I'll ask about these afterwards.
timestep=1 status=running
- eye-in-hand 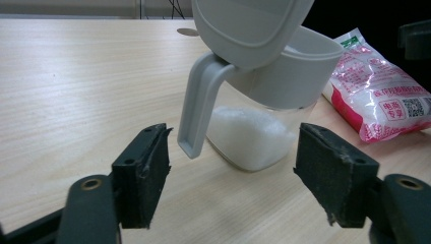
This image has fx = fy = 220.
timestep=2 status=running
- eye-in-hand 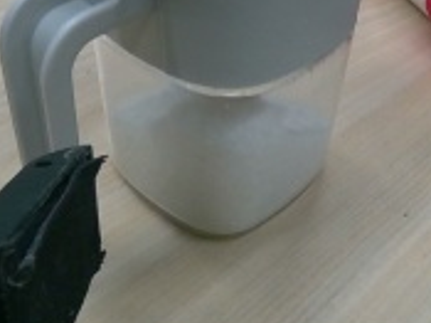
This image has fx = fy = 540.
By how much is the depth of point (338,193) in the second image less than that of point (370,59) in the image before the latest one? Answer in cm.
12.3
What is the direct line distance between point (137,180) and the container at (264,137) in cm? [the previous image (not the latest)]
11.3
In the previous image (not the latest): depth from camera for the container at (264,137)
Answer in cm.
16.4
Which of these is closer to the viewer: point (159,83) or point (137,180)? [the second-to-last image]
point (137,180)
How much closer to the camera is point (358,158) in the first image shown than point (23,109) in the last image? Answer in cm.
6.9
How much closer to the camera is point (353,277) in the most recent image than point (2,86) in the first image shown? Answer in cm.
3.4
